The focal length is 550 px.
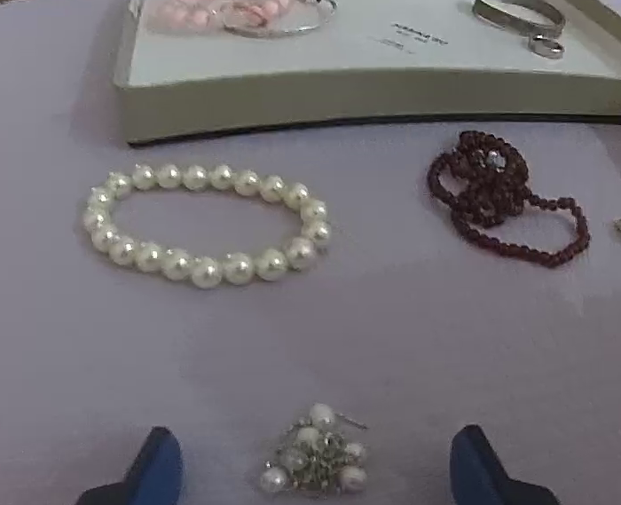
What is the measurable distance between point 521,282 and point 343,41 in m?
0.173

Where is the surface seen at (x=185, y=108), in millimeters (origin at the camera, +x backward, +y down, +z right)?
(-198, -55, -47)

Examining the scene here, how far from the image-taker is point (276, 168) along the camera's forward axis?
199 millimetres

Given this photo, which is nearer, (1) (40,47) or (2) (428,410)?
(2) (428,410)

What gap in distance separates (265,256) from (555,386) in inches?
3.61

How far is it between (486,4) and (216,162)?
0.228 meters

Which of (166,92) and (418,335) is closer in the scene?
(418,335)

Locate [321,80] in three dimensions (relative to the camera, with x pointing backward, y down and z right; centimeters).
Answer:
(-20.0, -6.6, 0.4)

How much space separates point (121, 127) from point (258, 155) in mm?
55

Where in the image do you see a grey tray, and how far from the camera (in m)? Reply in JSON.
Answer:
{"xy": [373, 106], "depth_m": 0.213}

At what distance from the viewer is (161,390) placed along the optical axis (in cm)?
13.4

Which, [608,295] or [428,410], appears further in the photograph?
[608,295]

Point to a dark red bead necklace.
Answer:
(507, 209)

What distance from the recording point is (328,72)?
0.198m

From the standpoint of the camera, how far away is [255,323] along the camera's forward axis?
0.493 ft

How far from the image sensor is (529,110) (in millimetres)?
227

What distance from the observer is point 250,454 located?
123mm

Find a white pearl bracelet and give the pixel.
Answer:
(205,232)

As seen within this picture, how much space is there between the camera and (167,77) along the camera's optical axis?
0.243 meters

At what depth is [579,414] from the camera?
0.432ft
